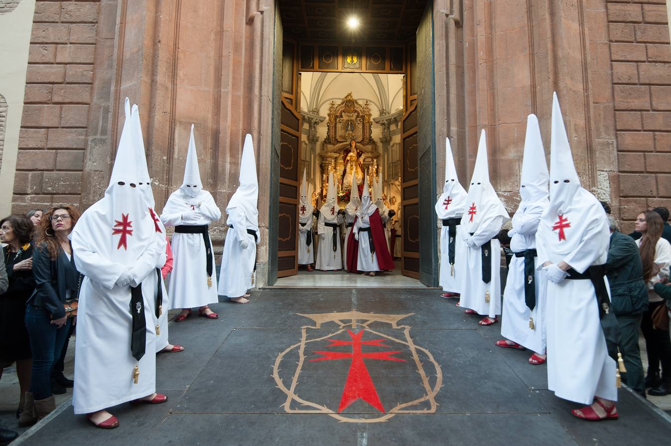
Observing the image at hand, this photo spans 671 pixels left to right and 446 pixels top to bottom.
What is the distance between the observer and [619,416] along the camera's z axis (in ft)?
8.16

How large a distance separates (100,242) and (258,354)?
1748 millimetres

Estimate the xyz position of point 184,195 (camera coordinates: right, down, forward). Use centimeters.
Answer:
(-202, -36, 483)

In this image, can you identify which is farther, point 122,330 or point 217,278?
point 217,278

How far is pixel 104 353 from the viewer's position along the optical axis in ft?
7.79

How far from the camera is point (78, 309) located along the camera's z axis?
2574 millimetres

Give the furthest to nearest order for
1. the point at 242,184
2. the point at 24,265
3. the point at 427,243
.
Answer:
the point at 427,243 → the point at 242,184 → the point at 24,265

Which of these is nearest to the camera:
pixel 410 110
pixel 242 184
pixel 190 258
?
pixel 190 258

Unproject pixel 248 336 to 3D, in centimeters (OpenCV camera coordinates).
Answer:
(-94, 124, 395)

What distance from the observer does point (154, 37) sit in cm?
630

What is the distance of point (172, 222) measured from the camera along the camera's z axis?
4.65 meters

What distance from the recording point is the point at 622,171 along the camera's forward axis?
6.21 m

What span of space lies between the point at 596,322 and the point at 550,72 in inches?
208

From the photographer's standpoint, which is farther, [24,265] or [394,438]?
[24,265]

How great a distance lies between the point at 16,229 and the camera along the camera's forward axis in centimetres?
307

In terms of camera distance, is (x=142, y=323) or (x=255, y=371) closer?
(x=142, y=323)

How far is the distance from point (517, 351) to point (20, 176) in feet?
27.1

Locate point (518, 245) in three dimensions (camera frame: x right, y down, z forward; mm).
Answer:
(1901, 235, 3766)

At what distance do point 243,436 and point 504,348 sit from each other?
2.75 m

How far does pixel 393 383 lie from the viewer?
9.53 feet

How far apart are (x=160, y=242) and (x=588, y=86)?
279 inches

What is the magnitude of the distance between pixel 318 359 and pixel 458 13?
22.7 ft

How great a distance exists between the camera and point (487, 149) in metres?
6.57
